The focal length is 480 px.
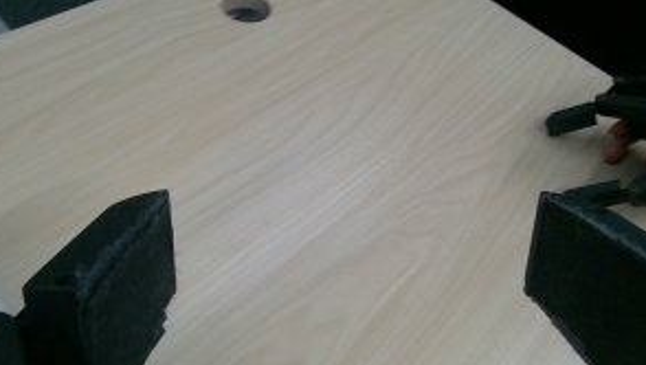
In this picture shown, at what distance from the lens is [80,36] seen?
406 millimetres

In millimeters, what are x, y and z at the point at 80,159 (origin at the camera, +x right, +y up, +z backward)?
(-174, 17, -337)

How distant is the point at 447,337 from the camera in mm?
313

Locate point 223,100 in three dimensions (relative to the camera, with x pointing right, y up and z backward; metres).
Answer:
(-0.083, 0.068, -0.394)

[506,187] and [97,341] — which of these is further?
[506,187]

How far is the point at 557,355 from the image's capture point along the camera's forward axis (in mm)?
320

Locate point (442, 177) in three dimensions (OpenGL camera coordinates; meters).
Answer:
(0.098, 0.004, -0.393)

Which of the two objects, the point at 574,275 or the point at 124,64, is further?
the point at 124,64

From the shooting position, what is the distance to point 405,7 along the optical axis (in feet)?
1.70

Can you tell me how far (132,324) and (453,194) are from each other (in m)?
0.34

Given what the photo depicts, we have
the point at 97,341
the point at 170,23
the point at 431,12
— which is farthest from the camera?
the point at 431,12

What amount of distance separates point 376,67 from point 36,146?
0.29 meters

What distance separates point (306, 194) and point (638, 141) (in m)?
0.34

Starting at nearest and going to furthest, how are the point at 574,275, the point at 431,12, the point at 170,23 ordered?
the point at 574,275
the point at 170,23
the point at 431,12

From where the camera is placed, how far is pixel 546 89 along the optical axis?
0.48 m

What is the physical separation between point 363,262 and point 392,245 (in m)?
0.03

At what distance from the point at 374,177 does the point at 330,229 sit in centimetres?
6.3

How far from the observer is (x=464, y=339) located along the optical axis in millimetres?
314

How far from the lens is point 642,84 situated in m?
0.40

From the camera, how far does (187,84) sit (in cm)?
39.6

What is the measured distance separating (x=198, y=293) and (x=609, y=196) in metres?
0.31

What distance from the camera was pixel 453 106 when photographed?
44.5cm

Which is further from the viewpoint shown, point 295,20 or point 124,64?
point 295,20
